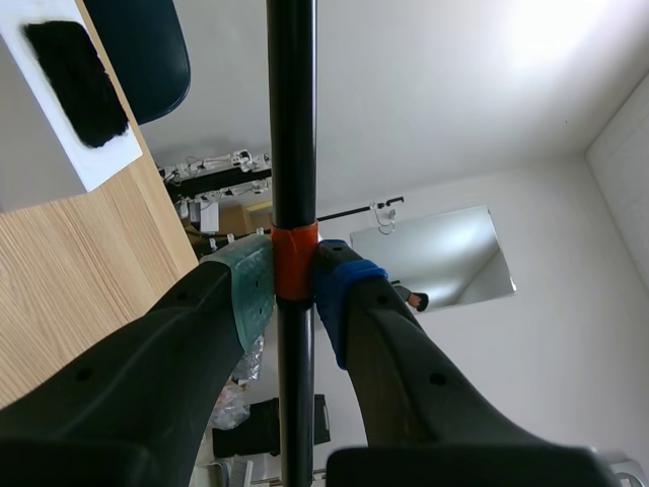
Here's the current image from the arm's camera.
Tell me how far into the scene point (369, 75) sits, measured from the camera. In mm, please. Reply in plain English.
The distance from the camera to point (369, 75) is 1669mm.
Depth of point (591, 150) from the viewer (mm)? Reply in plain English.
In camera coordinates, point (591, 150) has a depth of 2569mm.
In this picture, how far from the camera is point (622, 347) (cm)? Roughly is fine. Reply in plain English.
Point (622, 347) lies at roughly 233cm from the camera.
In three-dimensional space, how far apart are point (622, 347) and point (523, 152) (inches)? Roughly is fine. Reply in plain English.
distance from point (622, 347) to point (523, 152) is roughly 51in
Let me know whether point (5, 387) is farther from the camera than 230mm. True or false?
True.
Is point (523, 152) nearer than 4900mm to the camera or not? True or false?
True.
